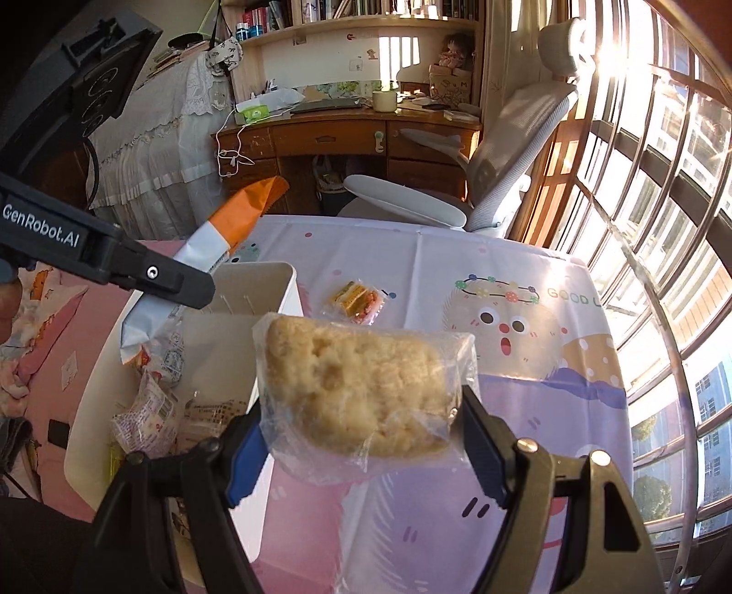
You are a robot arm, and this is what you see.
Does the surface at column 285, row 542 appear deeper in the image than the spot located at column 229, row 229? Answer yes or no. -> Yes
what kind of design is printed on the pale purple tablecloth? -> cartoon characters with faces
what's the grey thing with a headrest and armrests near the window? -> an office chair
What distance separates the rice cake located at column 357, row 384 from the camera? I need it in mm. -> 100
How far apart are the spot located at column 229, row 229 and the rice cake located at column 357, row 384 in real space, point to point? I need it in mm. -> 101
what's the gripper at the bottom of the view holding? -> it's holding a tan, bumpy-looking snack in a clear plastic wrapper.
